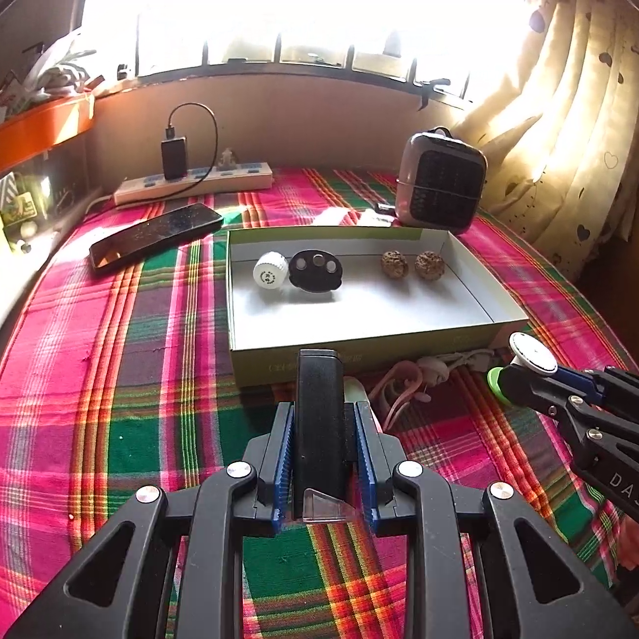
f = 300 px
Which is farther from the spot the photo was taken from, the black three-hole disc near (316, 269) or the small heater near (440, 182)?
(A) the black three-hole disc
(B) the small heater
(B) the small heater
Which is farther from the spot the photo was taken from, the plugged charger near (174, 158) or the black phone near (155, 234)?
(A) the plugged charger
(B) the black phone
(A) the plugged charger
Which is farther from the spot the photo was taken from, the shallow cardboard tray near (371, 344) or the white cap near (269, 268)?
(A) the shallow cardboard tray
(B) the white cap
(B) the white cap
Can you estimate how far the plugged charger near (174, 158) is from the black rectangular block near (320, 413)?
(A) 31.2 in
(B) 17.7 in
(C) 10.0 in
(B) 17.7 in
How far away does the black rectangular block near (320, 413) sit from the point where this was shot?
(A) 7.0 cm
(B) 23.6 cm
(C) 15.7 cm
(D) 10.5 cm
(D) 10.5 cm
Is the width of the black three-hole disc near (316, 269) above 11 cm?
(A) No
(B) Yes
(A) No
